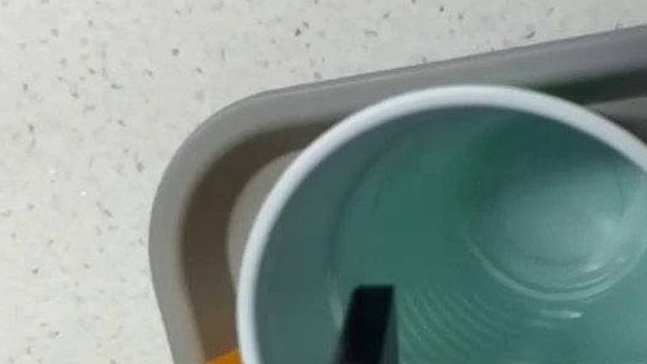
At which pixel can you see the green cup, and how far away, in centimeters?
(557, 206), 26.5 centimeters

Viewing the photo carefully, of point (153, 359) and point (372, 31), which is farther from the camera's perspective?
point (153, 359)

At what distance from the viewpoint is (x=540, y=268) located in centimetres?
26.6

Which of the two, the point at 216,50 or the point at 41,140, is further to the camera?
the point at 41,140

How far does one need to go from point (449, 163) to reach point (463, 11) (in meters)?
0.046

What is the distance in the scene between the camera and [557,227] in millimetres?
266

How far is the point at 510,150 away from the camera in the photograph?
0.870 ft

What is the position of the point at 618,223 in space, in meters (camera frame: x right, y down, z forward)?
(0.086, 0.012, 0.257)

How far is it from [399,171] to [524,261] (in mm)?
56

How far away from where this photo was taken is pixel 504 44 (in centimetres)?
26.8

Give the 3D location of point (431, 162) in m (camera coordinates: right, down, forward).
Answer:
(0.031, -0.005, 0.257)

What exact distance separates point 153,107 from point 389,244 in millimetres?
111

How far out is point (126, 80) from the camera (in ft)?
1.028

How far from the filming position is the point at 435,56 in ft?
0.904

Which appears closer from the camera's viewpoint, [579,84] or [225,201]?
[579,84]

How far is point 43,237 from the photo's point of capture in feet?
1.107

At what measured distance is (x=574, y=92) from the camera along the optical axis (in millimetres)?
258

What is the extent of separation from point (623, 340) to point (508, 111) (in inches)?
2.92
